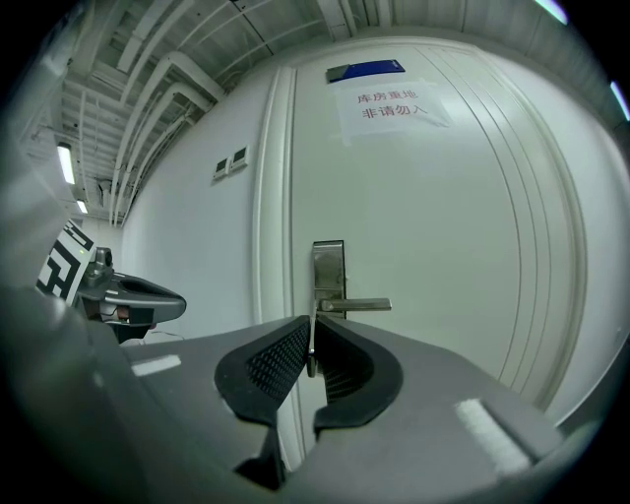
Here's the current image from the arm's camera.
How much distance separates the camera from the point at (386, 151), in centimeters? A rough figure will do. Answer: 28 centimeters.
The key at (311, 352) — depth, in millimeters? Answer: 98 millimeters.
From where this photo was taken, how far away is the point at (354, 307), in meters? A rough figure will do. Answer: 0.25 meters.
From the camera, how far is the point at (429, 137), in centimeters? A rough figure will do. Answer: 24 centimeters.
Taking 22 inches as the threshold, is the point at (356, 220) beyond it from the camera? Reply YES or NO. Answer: NO.
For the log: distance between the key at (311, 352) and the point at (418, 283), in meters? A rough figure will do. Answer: 0.25 meters.
